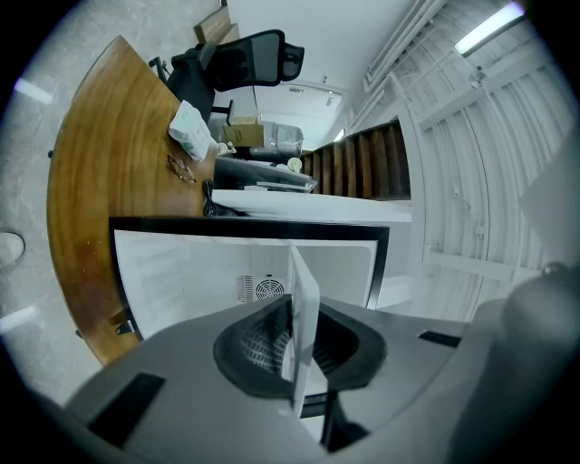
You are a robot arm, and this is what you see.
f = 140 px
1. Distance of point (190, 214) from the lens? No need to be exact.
0.4 metres.
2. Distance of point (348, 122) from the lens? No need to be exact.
2.8 metres.
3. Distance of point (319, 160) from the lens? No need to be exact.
2.9 metres.
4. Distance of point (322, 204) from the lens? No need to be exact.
1.3 metres.
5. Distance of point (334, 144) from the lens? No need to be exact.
2.4 metres.
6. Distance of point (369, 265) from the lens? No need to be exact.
0.2 metres.
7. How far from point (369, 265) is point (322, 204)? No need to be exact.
1.2 metres.
